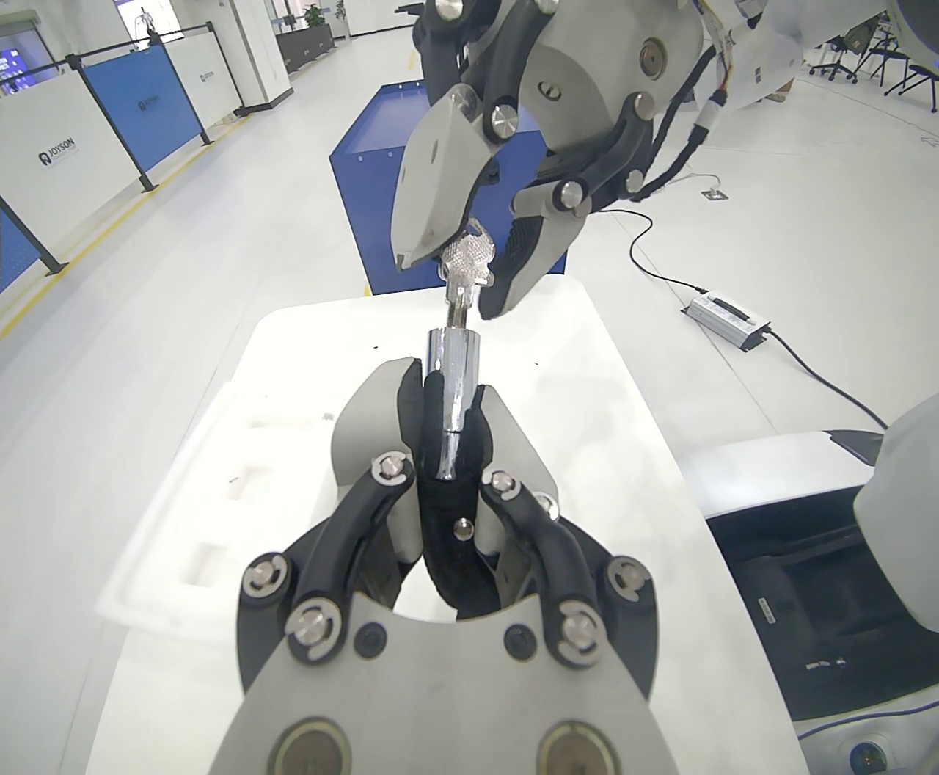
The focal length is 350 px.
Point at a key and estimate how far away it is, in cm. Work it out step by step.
Pixel: (464, 259)
Endpoints: (441, 272), (490, 272)
Size in pixels = 490 − 441 = 49 px
Actual size ≈ 1.7 cm
Distance = focal length × actual size / size in pixels = 350 × 1.7 / 49 = 12.1 cm
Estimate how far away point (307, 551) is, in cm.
7.9
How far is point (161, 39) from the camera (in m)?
3.42
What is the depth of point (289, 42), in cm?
527.5
